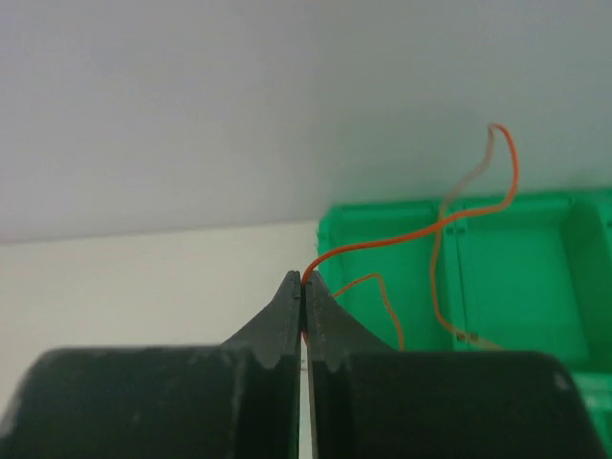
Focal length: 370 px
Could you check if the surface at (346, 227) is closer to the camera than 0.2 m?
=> no
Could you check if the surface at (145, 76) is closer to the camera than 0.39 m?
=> yes
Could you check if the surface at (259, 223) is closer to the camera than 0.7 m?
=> yes
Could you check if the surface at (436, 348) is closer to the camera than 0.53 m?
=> yes
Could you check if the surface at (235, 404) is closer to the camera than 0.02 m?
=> no
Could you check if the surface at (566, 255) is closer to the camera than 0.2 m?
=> no
